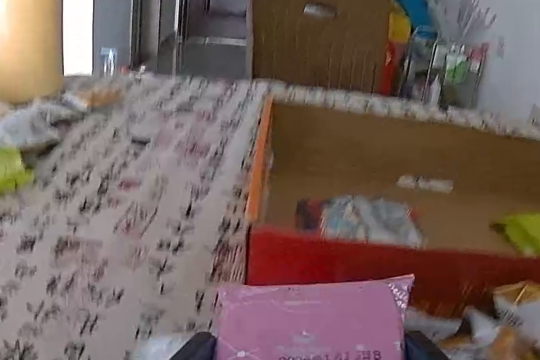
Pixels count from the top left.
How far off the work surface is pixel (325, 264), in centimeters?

5.3 cm

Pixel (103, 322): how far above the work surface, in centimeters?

0.0 cm

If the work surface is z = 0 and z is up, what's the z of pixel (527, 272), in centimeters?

5.8 cm

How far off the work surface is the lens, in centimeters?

19.8 cm

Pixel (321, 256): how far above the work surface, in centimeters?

5.8 cm

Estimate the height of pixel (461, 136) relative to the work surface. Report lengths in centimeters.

5.6 cm

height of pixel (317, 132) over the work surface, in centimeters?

4.1 cm

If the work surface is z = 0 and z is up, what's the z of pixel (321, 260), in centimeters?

5.6 cm

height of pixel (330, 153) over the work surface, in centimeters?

2.2 cm

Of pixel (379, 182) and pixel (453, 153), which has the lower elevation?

pixel (379, 182)

